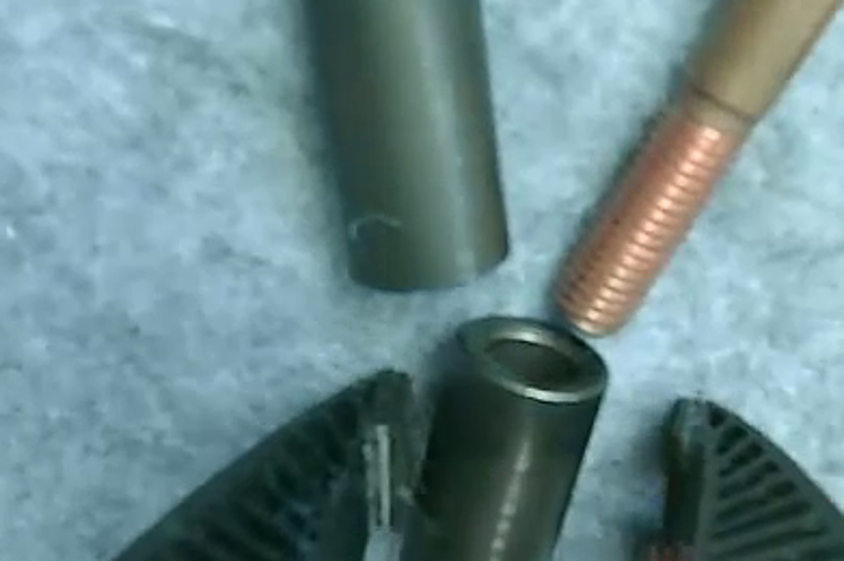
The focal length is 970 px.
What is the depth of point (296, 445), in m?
0.107
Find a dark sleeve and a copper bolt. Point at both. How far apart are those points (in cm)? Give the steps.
Dark sleeve: at (499, 480), depth: about 10.7 cm
Copper bolt: at (804, 1), depth: about 9.4 cm
Offset across the image: about 5.8 cm
Depth offset = 10.7 - 9.4 = 1.3 cm
Straight-line distance = sqrt(offset across the image^2 + depth offset^2) = sqrt(5.8^2 + 1.3^2) = 5.9 cm
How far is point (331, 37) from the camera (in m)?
0.092
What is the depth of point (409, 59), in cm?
9.2
